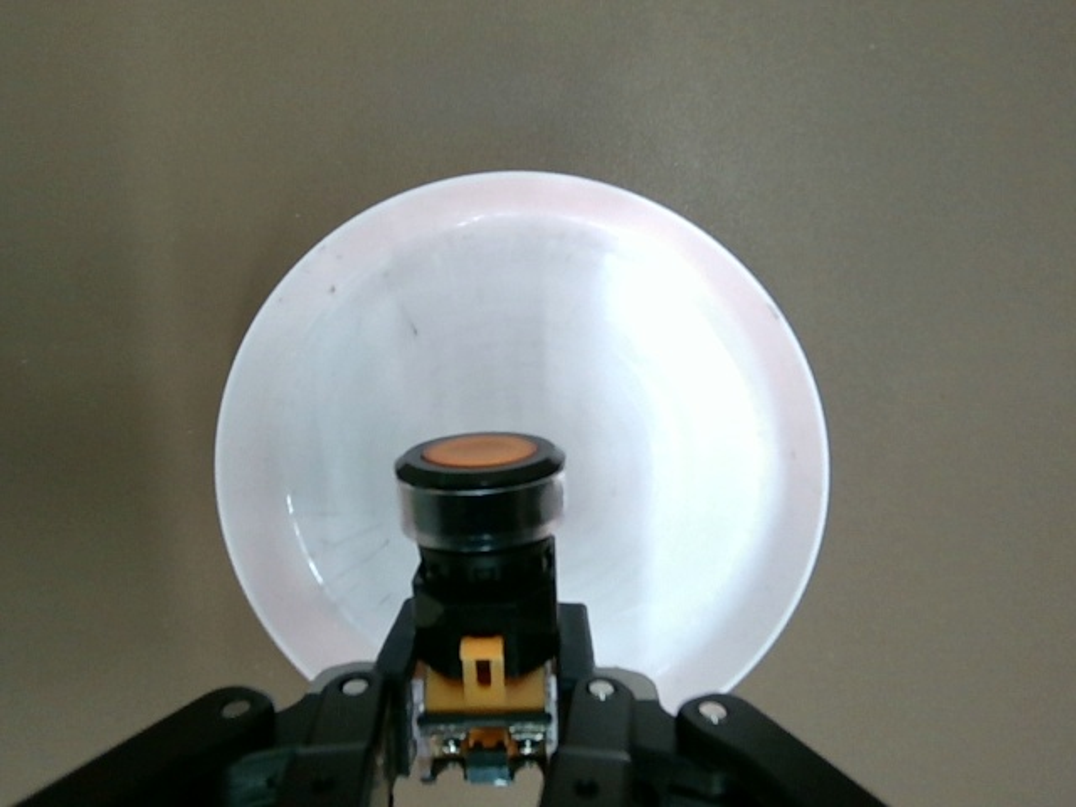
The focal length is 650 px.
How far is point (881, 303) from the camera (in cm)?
20.2
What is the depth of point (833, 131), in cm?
19.4
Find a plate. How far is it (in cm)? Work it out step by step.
Position in the image: (555, 306)
Opposite edges: (223, 408), (827, 458)
Span in pixels = √((827 − 223)² + (458 − 408)²) = 606 px
Physical span ≈ 18.4 cm
Distance from the camera = focal length × physical span / span in pixels = 650 × 18.4 / 606 = 19.7 cm
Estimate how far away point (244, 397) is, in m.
0.20
